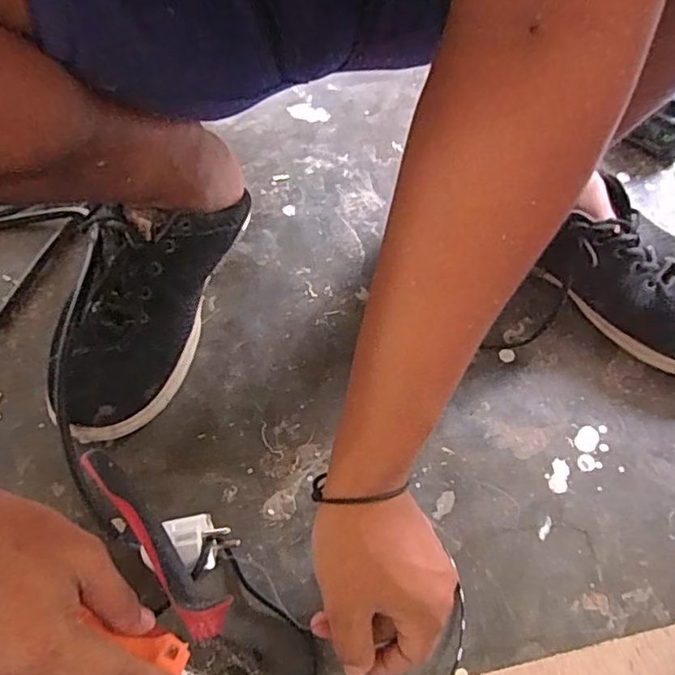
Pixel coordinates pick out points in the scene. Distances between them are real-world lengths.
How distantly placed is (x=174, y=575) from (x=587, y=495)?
287mm

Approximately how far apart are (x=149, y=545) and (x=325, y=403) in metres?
0.167

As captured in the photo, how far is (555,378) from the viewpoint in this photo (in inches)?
18.35

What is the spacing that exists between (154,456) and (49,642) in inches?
7.68

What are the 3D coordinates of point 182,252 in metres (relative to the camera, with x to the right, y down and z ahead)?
(-0.115, -0.059, 0.470)

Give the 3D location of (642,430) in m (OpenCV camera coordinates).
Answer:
(0.233, 0.073, 0.437)

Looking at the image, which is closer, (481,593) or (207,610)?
(207,610)

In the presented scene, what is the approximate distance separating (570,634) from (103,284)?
408 mm

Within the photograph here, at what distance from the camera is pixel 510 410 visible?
0.451m

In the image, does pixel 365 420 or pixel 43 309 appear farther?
pixel 43 309

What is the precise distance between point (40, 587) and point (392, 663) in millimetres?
190

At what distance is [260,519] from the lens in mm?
413

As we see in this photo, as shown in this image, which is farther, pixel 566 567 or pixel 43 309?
pixel 43 309

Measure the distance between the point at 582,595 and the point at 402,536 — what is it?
0.545ft

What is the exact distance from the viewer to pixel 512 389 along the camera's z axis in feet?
1.516

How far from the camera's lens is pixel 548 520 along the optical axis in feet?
1.313

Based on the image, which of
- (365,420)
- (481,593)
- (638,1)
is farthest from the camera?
(481,593)

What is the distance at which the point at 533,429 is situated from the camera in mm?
441

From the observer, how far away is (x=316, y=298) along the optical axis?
0.520 meters

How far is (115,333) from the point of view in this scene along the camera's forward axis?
0.449 meters

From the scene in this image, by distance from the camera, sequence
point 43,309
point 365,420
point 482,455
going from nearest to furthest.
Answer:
point 365,420, point 482,455, point 43,309

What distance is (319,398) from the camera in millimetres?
464

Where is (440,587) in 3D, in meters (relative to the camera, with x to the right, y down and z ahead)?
(0.055, 0.133, 0.296)
